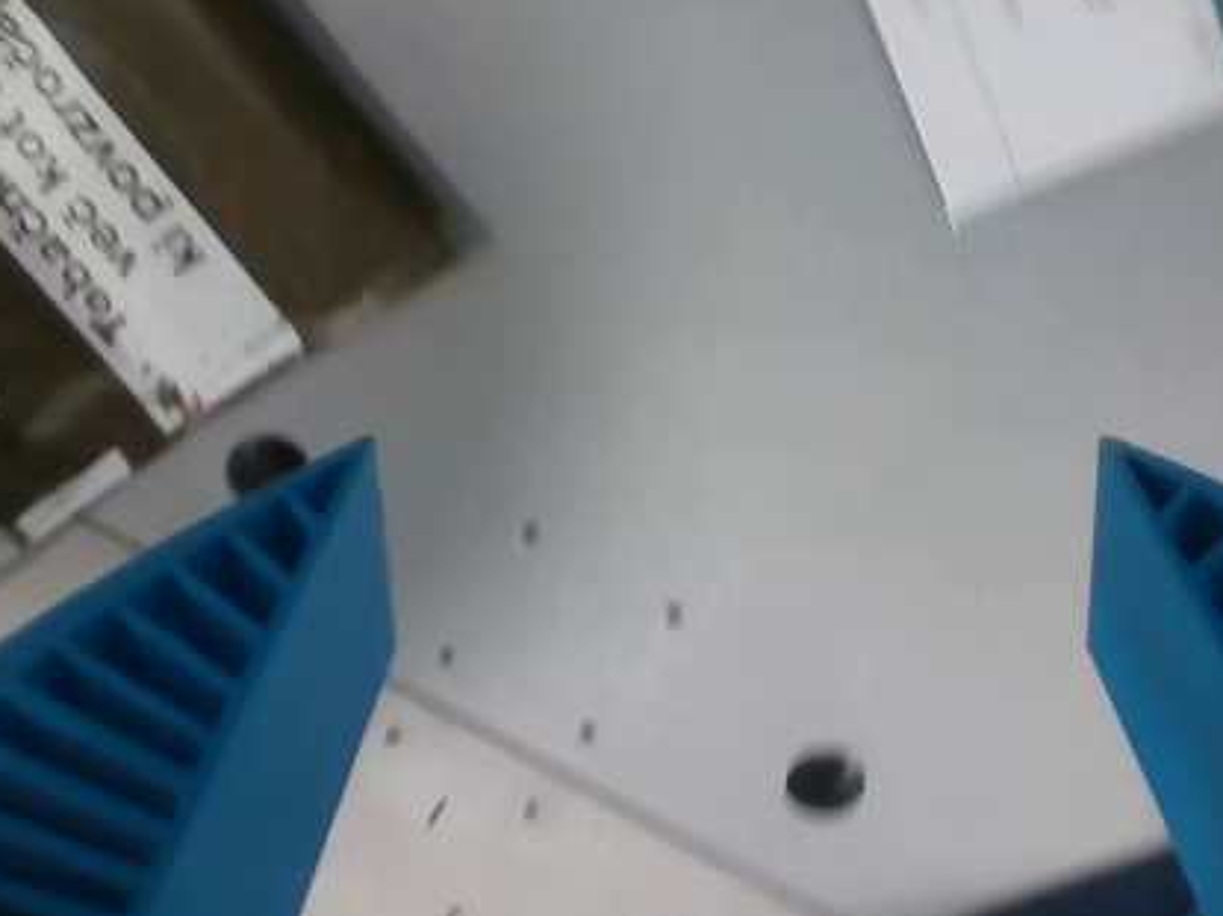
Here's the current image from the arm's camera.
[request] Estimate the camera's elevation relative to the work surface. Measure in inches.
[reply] 13.2 inches.
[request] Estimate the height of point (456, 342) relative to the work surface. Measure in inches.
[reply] 0.0 inches.
